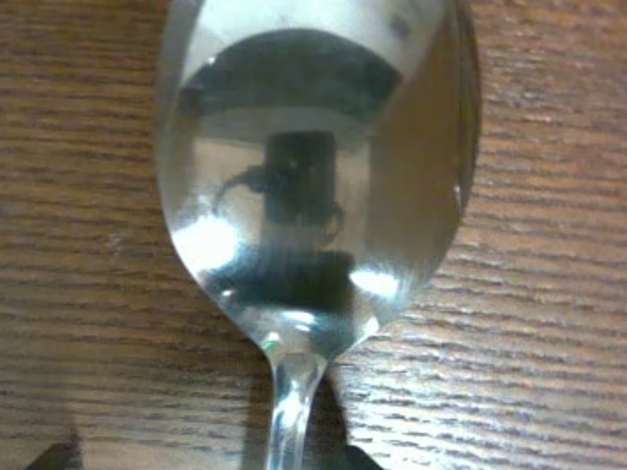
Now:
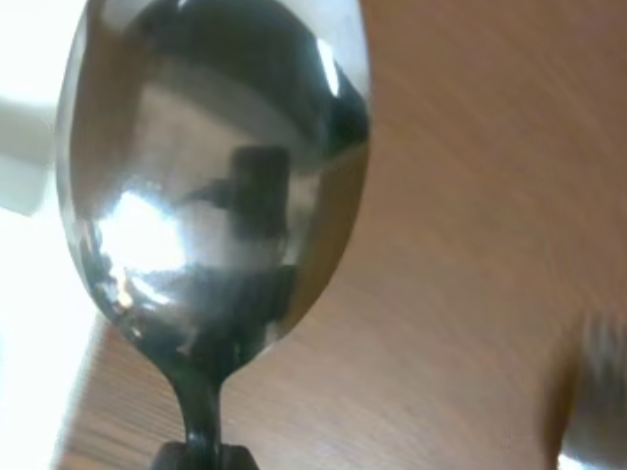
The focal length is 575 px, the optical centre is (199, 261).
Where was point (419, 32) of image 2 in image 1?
out of view
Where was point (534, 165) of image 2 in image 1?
out of view
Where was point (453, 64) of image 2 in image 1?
out of view
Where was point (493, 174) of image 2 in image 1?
out of view
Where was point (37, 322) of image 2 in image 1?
out of view
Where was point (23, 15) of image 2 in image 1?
out of view
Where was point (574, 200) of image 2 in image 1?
out of view
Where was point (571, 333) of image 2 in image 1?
out of view
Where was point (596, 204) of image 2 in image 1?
out of view
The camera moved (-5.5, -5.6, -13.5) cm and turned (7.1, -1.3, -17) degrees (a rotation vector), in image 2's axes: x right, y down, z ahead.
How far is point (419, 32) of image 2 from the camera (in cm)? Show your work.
Match in image 1: out of view, so can't triangulate
Estimated depth ≈ 20.5 cm
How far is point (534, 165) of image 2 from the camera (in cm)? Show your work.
Match in image 1: out of view, so can't triangulate
Estimated depth ≈ 20.7 cm
